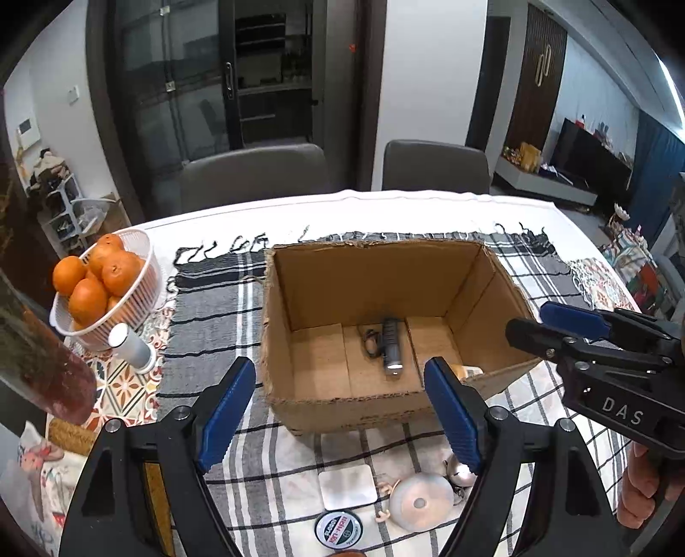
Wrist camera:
Question: what depth is the bench @ (385, 210) at
(in cm)
Answer: 56.1 cm.

Question: Quick one: the white dome-shaped gadget @ (421, 501) nearer the lens than the black flashlight @ (391, 347)?
Answer: Yes.

Question: How far back from the spot at (547, 420) is the spot at (155, 245) along the optical axis? (in cm)
Answer: 21.7 cm.

Question: Would the spot at (245, 217) be farther from the viewpoint than the spot at (323, 124)?
Answer: No.

Question: Depth reading at the spot at (497, 266)? (in cm)
Answer: 24.0 cm.

Question: How far do you reckon the bench @ (385, 210) is from the white dome-shaped gadget @ (421, 501)? (in cm)
Answer: 53.7 cm.

Question: Looking at this photo, would you say the spot at (339, 412) is nearer to the camera than the spot at (324, 326)?
Answer: Yes.

Question: What is the Euclidean distance between the black flashlight @ (391, 347) and the spot at (324, 326)? (in cm)
Answer: 9.3 cm.

